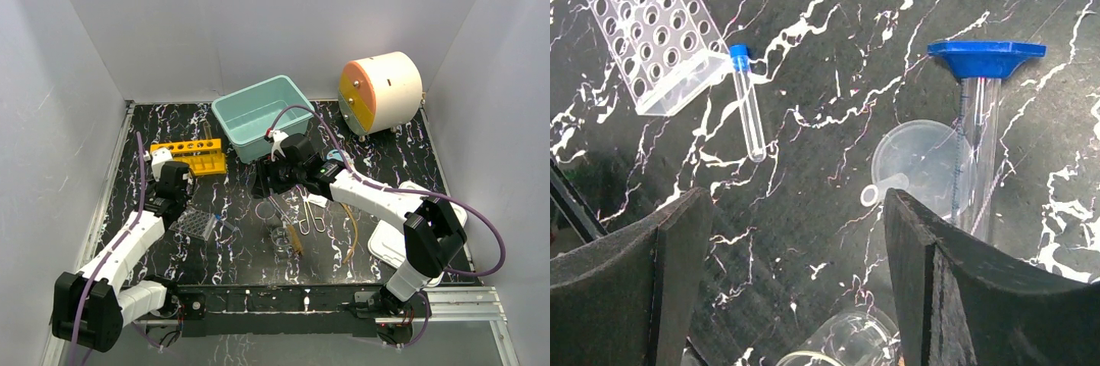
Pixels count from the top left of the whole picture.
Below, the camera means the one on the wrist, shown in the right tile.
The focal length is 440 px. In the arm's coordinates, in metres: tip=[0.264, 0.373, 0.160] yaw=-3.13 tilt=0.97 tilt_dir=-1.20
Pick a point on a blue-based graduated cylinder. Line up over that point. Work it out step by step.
Blue-based graduated cylinder: pixel (979, 115)
Spot straight below the gripper: (905, 175)
Gap right in the picture ≈ 0.047 m
Gap up in the picture ≈ 0.034 m
Picture right, in the arm's axes = (cos(yaw), sin(yaw)) = (cos(-3.13), sin(-3.13)) = (-1.000, -0.012)
Picture up, in the arm's axes = (-sin(yaw), cos(yaw)) = (0.012, -1.000)
Move = gap right × picture right + gap up × picture up = 0.047 × (-1.000, -0.012) + 0.034 × (0.012, -1.000) = (-0.047, -0.035) m
Goal = tip + move = (0.264, 0.373) + (-0.047, -0.035) = (0.217, 0.338) m
Length of the move = √((-0.047)² + (-0.035)²) = 0.059 m
Lined up already (within 0.02 m)? 0.059 ≥ 0.02, so no
